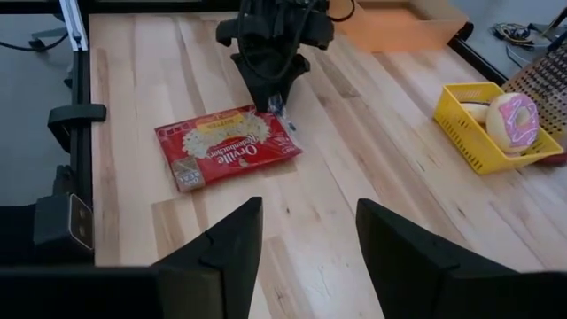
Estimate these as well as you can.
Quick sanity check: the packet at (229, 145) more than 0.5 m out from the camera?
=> no
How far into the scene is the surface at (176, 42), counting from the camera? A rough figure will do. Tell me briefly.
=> The surface at (176, 42) lies at roughly 50 cm from the camera.
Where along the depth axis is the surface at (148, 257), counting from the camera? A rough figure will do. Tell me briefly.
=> From the lens, the surface at (148, 257) is about 28 cm away.
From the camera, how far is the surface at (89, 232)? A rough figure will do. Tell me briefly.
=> The z-distance from the camera to the surface at (89, 232) is 27 cm.
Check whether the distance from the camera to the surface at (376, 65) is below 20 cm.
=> no
